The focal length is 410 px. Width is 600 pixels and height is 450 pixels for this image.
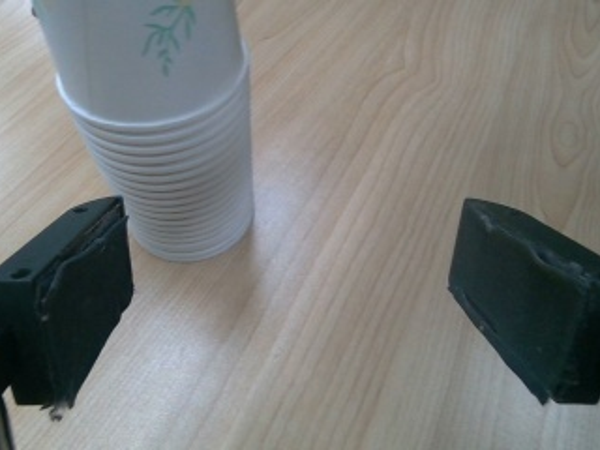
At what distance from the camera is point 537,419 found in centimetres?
18.6

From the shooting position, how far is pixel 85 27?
0.109 metres

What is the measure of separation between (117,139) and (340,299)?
129 millimetres

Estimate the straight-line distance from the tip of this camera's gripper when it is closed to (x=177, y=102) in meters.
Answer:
0.062

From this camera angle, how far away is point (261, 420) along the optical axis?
17.5 cm

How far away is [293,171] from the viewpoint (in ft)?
0.828

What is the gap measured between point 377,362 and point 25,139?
0.832 feet

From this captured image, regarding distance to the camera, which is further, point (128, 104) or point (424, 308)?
point (424, 308)

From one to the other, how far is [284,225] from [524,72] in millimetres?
231

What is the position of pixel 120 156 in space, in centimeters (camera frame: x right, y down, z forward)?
(-6.6, -2.5, 14.5)

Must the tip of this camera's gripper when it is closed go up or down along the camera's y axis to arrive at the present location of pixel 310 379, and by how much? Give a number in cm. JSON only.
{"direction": "down", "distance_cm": 6.8}

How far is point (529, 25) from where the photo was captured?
0.356 meters

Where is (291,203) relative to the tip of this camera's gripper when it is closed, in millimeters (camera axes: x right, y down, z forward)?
(-6, -15, 127)

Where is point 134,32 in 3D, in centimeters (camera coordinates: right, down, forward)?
(-4.7, -5.4, 11.1)

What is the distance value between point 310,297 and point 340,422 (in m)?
0.059

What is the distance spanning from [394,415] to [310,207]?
115mm

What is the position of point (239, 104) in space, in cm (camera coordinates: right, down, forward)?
(-2.4, -4.6, 15.4)

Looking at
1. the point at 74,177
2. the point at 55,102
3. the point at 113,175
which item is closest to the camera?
the point at 113,175

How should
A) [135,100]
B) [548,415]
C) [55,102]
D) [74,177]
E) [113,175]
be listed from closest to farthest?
1. [135,100]
2. [113,175]
3. [548,415]
4. [74,177]
5. [55,102]

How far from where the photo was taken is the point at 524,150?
0.275 meters

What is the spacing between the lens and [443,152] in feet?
0.882

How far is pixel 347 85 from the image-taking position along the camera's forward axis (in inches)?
11.81

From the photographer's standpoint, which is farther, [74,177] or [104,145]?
[74,177]

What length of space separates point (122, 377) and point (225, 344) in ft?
0.160

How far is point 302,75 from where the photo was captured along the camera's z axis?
302mm

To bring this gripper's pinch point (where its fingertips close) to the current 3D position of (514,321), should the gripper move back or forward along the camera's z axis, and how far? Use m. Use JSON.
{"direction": "back", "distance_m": 0.045}

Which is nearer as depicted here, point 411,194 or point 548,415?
point 548,415
